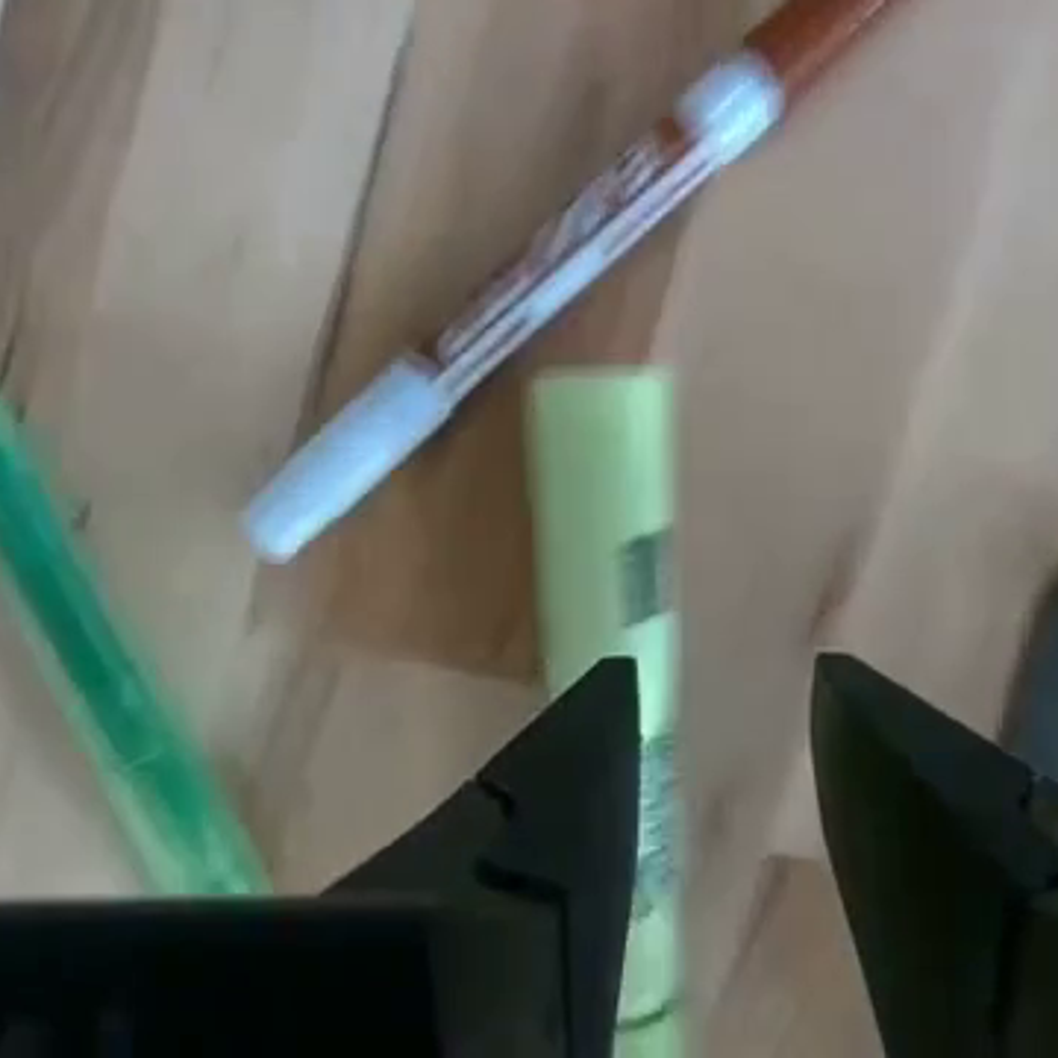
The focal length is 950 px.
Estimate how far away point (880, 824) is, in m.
0.081
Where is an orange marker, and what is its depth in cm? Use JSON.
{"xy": [747, 89], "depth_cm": 13.0}
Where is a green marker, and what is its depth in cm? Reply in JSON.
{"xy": [177, 824], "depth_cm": 12.8}
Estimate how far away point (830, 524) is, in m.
0.151
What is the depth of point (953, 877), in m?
0.067
